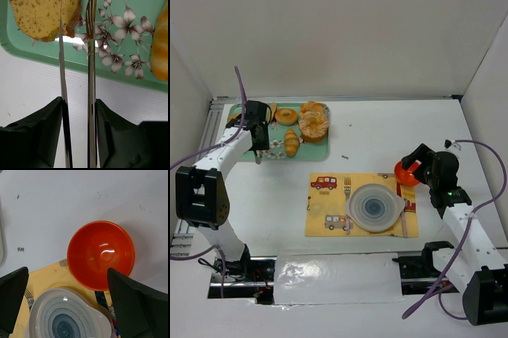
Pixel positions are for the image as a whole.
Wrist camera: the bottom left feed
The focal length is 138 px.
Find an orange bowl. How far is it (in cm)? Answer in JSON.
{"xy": [101, 254], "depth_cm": 24.3}
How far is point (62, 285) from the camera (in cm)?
30.9
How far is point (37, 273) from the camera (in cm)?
35.1
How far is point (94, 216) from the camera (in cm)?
28.5
